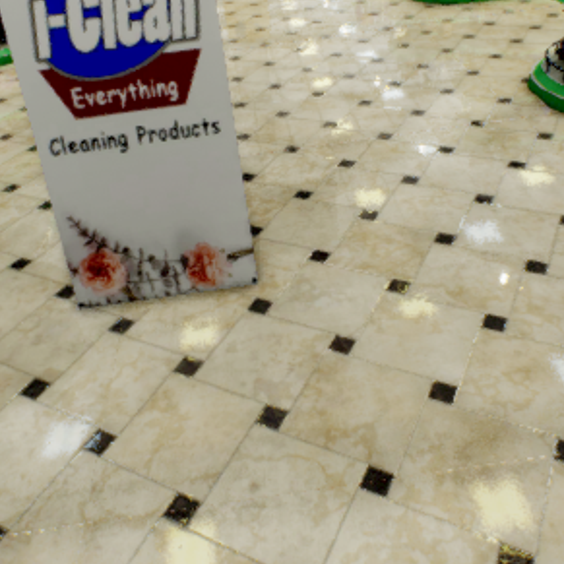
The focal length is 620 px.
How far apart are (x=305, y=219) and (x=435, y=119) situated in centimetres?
149

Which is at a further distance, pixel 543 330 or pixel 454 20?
pixel 454 20

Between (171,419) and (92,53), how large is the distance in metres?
1.47

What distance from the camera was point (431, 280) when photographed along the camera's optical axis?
9.31 feet

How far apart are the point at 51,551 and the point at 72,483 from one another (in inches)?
9.1

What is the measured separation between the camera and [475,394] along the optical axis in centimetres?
231

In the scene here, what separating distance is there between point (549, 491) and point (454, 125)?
8.91ft

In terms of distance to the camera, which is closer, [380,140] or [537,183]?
[537,183]

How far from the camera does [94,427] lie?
93.3 inches

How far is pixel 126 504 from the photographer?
2106 mm

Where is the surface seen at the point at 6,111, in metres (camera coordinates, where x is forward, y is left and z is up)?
(5.26, 2.42, 1.52)

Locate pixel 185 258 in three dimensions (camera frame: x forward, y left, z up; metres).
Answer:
(2.86, 0.45, 0.12)

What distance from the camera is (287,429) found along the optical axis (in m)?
2.27

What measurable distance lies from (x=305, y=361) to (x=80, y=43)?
1.56m

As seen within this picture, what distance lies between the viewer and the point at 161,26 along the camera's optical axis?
238 cm

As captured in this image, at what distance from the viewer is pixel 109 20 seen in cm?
236

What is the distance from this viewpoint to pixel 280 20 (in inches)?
266

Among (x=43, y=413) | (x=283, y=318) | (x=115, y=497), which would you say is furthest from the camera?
(x=283, y=318)

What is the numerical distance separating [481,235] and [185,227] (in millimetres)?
1447

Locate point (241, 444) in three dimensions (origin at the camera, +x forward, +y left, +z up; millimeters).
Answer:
(2242, 144, -547)

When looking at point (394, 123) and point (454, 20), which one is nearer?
point (394, 123)

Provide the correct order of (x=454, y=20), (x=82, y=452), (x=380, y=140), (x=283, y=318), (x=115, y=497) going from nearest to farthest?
(x=115, y=497) → (x=82, y=452) → (x=283, y=318) → (x=380, y=140) → (x=454, y=20)

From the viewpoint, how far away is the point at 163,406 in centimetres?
242
